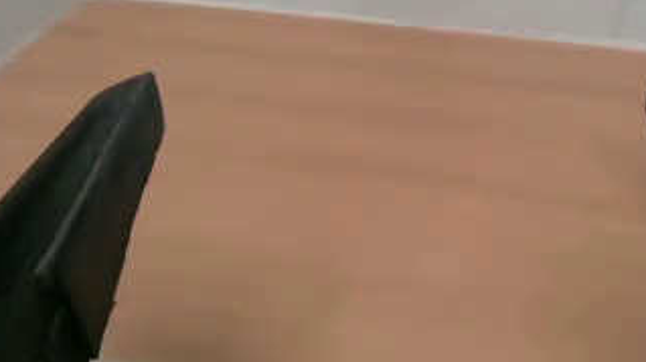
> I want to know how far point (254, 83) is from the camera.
~782 mm
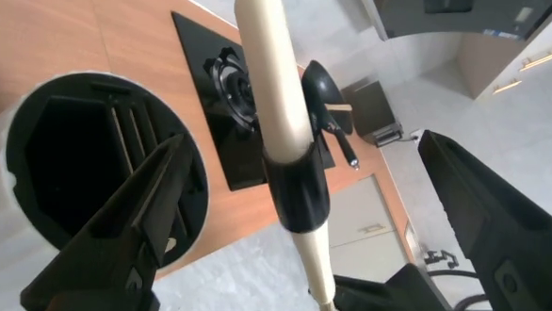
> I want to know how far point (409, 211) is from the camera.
~2071 mm
